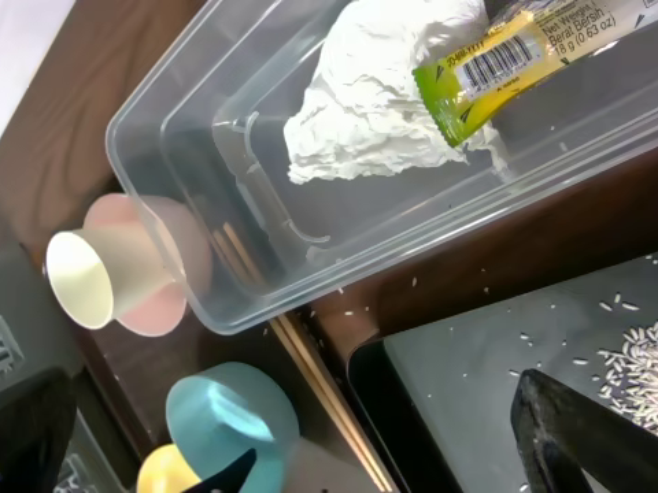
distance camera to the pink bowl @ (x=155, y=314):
0.36 m
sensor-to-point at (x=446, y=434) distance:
0.31 m
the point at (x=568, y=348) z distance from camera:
0.26 m
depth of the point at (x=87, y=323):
0.32 m
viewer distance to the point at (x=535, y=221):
0.25 m
